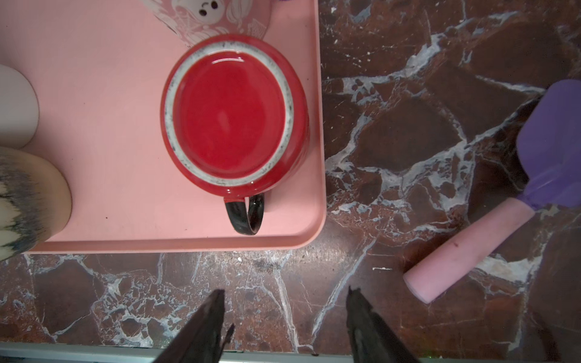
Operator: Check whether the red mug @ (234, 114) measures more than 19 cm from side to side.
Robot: no
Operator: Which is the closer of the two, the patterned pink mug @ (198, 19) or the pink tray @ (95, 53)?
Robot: The nearer one is the patterned pink mug.
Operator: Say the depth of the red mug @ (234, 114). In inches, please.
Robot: The camera is 4.3 in from the red mug @ (234, 114).
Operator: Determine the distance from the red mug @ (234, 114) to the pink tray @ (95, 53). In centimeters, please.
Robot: Straight line: 20.7 cm.
